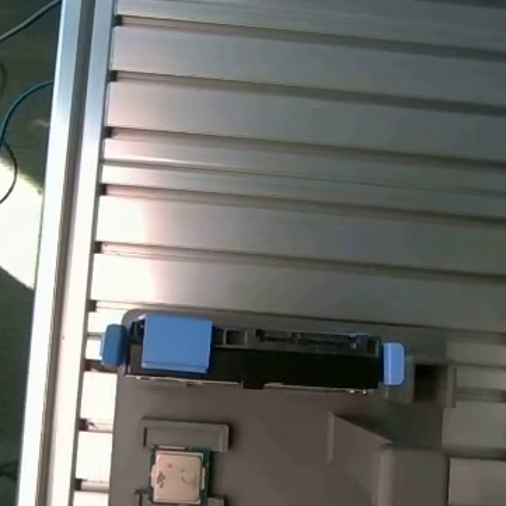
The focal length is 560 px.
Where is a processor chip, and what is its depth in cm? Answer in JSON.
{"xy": [178, 482], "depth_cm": 35.0}
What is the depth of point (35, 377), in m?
0.37
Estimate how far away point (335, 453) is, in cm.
35.9
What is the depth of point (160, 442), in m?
0.35
